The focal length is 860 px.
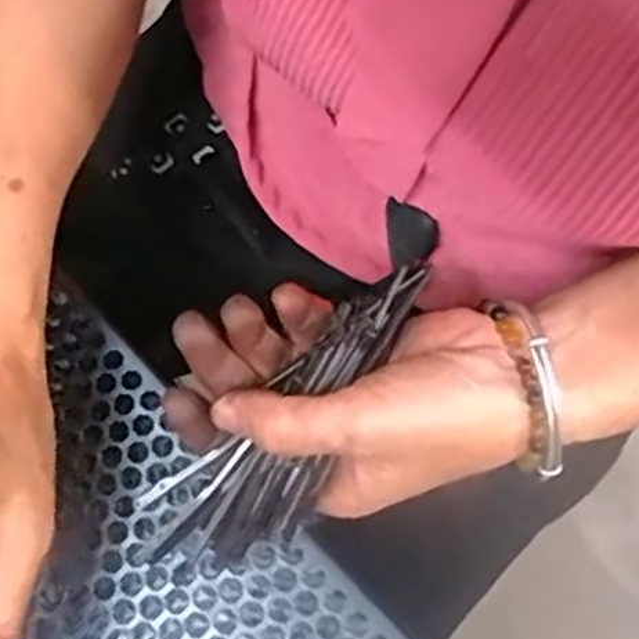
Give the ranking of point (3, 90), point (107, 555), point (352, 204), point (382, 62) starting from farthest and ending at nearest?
point (352, 204), point (107, 555), point (3, 90), point (382, 62)

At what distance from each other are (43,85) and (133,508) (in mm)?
165

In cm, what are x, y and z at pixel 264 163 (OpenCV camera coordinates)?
(-3.0, -8.5, 46.2)

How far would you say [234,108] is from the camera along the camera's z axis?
1.518 ft

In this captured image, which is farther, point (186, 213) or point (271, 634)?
point (186, 213)

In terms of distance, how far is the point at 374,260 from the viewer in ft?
1.491

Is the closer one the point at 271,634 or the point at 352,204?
the point at 271,634

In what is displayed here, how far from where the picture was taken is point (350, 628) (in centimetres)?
33.3

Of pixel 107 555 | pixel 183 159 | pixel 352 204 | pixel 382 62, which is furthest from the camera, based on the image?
pixel 183 159

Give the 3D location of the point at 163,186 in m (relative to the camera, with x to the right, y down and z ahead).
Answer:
(-0.089, -0.077, 0.490)

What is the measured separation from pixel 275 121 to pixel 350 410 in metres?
0.205

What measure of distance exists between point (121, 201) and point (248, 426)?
0.232m

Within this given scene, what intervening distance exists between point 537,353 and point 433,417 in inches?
1.66

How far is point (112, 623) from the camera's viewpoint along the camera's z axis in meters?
0.335

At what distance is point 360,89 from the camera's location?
29.8 centimetres

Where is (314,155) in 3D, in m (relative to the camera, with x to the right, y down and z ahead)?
(-0.002, -0.084, 0.437)

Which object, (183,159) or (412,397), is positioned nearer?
(412,397)

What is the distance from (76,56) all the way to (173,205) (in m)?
0.174

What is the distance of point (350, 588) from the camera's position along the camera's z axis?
339 millimetres

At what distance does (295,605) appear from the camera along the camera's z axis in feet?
1.097

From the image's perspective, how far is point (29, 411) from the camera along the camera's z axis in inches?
11.18

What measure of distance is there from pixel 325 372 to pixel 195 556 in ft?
0.295

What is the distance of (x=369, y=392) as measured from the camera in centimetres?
29.1
